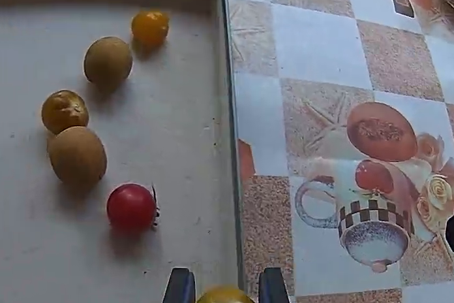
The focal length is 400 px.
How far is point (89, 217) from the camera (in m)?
0.183
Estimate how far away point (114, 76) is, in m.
0.194
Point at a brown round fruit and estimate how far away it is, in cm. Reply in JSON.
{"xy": [76, 150], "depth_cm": 16.7}
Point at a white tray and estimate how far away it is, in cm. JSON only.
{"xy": [51, 288], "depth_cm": 16.7}
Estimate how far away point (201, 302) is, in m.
0.116
